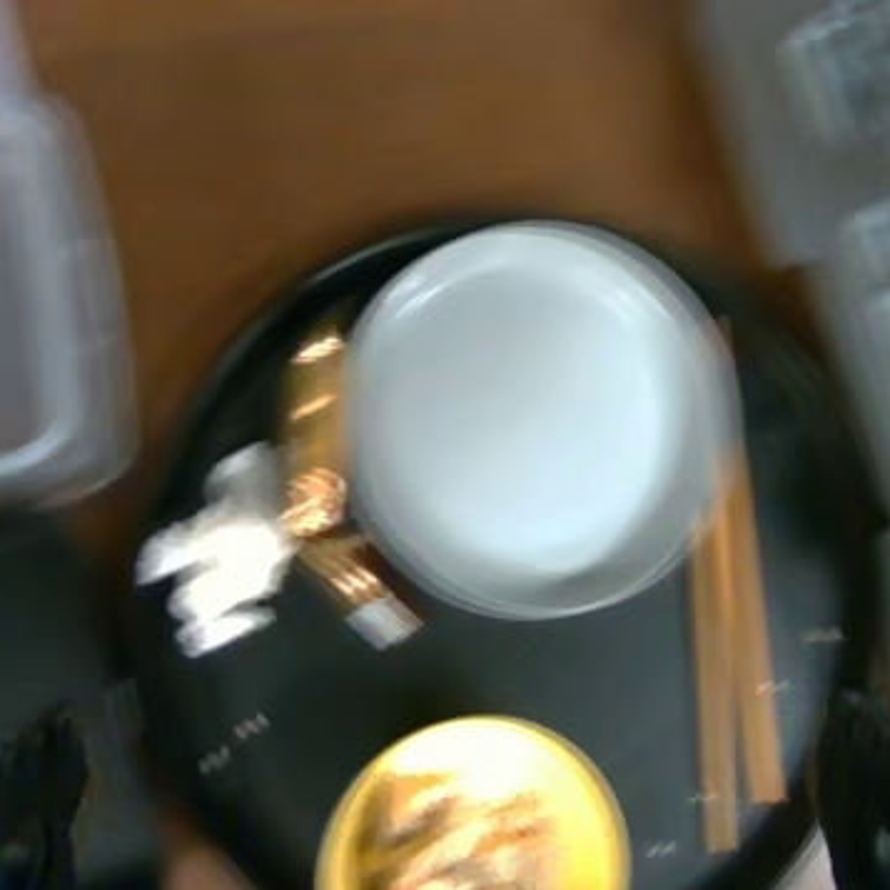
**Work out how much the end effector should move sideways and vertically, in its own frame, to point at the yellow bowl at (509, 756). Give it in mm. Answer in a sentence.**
To line the gripper up with the yellow bowl at (509, 756) in its own frame, it should move 23 mm right and 200 mm down.

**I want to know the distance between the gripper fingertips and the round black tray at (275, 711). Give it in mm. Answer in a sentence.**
Right now, the round black tray at (275, 711) is 295 mm from the gripper tips.

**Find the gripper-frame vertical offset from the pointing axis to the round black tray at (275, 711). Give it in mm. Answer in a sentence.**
The gripper's vertical error to the round black tray at (275, 711), expressed in its own frame, is 195 mm down.

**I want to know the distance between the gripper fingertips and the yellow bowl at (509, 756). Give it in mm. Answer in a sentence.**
Right now, the yellow bowl at (509, 756) is 273 mm from the gripper tips.

